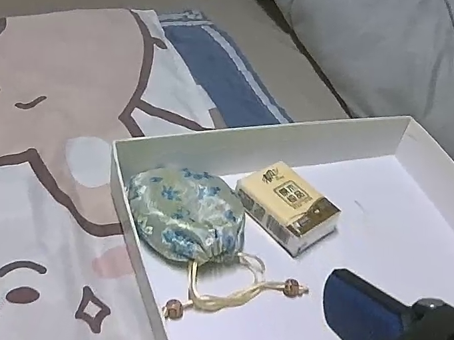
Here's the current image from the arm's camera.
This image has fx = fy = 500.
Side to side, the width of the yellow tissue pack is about 7.7 centimetres.
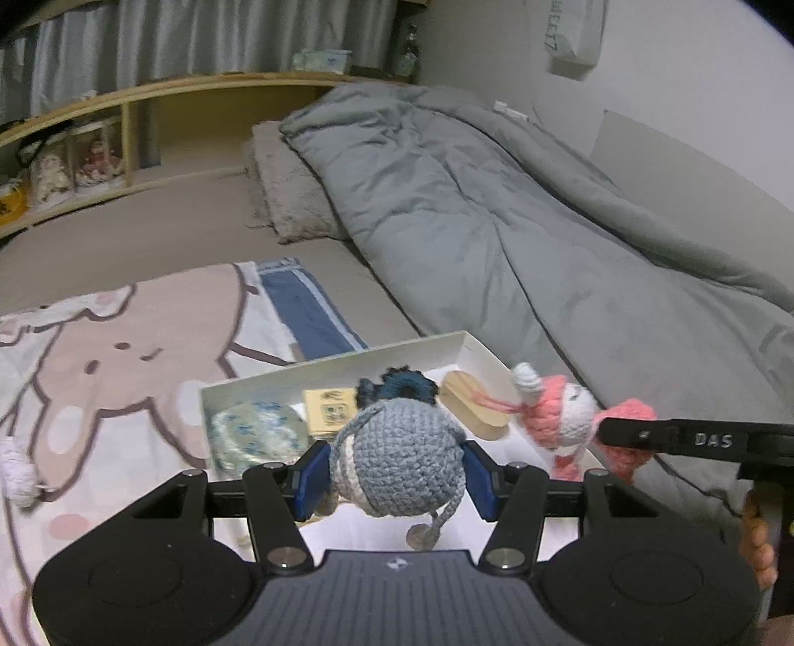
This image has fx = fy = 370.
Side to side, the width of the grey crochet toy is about 5.2 centimetres.
